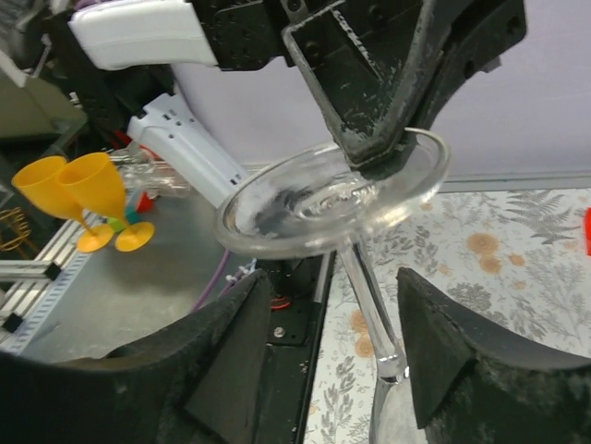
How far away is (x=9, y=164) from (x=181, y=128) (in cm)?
246.1

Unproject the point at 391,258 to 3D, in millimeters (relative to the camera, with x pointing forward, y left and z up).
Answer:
(609, -151, -57)

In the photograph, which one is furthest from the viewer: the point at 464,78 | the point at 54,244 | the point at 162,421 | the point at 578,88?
the point at 54,244

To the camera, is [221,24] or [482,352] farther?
[221,24]

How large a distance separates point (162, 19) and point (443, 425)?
35.0cm

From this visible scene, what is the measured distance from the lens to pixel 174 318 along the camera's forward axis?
636 millimetres

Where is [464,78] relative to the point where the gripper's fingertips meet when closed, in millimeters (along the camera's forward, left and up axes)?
(16, -58, 82)

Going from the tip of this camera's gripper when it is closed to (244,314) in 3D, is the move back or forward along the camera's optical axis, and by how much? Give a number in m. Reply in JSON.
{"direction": "back", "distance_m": 0.038}

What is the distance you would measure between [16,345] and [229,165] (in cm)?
48.9

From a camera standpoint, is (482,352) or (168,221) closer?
(482,352)

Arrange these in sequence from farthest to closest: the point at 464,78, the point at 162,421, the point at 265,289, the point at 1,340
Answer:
1. the point at 1,340
2. the point at 464,78
3. the point at 265,289
4. the point at 162,421

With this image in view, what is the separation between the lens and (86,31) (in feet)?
1.29

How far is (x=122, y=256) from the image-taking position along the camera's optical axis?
77.2cm

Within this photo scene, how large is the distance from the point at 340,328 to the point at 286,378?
0.10 m

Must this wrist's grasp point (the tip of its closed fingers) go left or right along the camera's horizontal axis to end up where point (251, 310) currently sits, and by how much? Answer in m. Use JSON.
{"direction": "left", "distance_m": 0.027}

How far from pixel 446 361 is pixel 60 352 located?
709 millimetres

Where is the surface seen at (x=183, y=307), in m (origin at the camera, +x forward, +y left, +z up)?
(0.648, 0.175, -0.135)

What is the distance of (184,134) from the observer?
481 millimetres

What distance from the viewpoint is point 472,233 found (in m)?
0.60

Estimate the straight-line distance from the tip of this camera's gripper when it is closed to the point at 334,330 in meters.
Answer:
0.42

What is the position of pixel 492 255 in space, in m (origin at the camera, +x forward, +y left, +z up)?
(0.566, -0.293, -0.050)

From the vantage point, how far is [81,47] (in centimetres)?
41.3

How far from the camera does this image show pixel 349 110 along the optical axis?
0.444ft

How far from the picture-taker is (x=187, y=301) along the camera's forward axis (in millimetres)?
654

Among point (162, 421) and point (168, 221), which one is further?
point (168, 221)

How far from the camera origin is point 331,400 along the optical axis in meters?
0.48

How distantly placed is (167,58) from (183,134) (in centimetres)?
12.7
